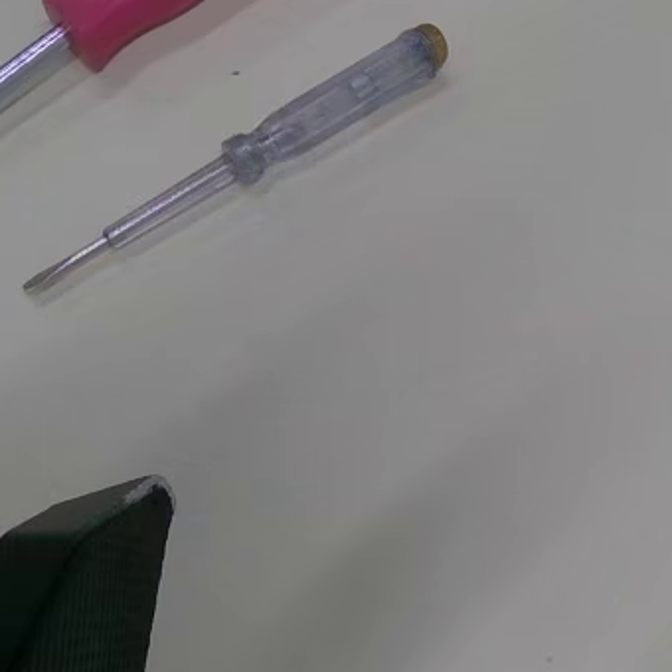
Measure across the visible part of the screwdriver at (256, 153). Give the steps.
Physical size ≈ 13.3 cm
Opposite edges: (28, 292), (444, 39)
Apparent size = √((444 − 28)² + (292 − 39)²) = 487 px
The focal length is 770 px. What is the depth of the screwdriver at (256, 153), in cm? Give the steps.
Distance from the camera = focal length × physical size / apparent size = 770 × 13.3 / 487 = 21.0 cm
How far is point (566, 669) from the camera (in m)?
0.188
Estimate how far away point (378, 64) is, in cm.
21.5
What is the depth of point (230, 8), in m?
0.217
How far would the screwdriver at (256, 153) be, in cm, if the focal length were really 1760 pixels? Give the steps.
Distance from the camera = focal length × physical size / apparent size = 1760 × 13.3 / 487 = 48.1 cm
